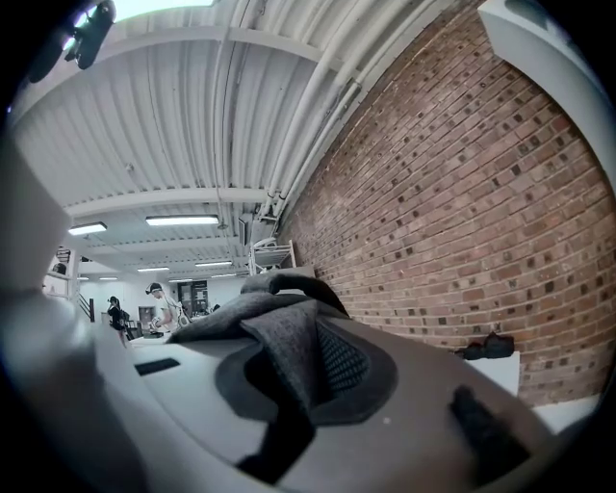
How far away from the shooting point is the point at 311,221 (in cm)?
176.3

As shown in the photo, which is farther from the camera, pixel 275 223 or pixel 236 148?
pixel 275 223

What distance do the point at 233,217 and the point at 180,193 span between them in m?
1.23

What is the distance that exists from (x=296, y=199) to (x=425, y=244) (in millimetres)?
1838

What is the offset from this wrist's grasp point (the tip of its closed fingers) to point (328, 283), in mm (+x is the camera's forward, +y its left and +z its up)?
(1397, -191, -336)

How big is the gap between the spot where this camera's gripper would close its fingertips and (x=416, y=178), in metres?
0.91

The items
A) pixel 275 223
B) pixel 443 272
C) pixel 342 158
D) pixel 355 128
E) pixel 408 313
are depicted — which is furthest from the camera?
pixel 275 223

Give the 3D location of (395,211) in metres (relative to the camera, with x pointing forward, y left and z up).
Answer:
(0.799, -0.507, 0.214)

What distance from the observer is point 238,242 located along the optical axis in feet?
12.19

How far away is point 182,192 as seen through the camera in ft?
5.41

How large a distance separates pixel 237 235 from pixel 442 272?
13.114ft

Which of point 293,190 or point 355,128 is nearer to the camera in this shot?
point 355,128

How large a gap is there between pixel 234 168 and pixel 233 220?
4.734 feet

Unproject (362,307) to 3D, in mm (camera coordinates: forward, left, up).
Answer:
(1081, -409, -488)

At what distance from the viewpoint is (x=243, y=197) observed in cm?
206.8

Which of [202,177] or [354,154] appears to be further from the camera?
[202,177]

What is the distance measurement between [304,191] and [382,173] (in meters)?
1.23

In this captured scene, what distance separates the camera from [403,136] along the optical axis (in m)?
0.66

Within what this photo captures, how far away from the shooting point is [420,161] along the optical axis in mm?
615

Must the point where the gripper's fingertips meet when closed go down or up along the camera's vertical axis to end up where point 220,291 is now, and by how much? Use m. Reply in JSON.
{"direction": "down", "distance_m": 1.613}

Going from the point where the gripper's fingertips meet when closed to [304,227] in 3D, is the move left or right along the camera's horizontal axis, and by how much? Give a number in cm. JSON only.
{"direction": "left", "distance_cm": 8.2}

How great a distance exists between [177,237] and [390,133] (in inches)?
180.30

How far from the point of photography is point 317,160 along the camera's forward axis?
5.017ft

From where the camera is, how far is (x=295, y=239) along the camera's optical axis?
2.25 m

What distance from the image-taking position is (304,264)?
79.24 inches

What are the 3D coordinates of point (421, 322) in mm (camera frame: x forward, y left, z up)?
(657, -623, -428)

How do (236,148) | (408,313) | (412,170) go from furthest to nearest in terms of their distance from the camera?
1. (236,148)
2. (408,313)
3. (412,170)
